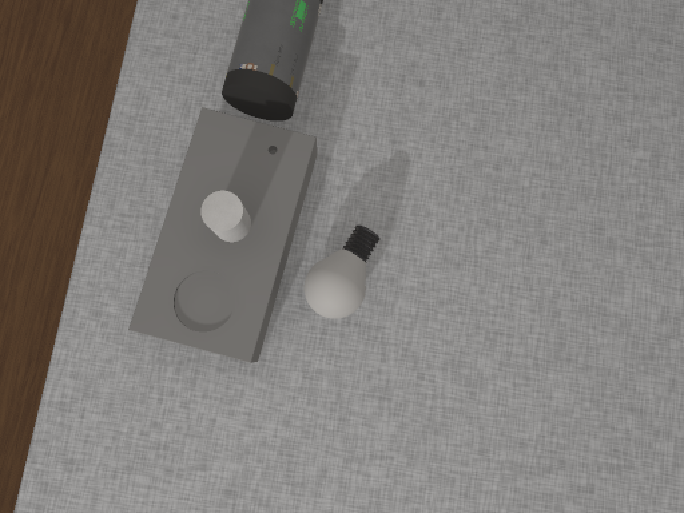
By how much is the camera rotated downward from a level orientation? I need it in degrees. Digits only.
80
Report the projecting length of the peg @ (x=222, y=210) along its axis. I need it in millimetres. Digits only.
44
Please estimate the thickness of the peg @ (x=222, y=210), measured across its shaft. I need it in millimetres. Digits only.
33
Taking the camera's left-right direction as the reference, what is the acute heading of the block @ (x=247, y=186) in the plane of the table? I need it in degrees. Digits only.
75
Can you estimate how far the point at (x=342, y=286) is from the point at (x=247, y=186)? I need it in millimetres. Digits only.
121
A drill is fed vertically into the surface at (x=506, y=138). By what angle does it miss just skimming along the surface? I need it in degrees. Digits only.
90
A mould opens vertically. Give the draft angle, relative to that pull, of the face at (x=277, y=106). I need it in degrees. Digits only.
0
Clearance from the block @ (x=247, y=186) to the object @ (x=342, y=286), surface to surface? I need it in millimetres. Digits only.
23
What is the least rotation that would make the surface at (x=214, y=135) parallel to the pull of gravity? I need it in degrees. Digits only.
90
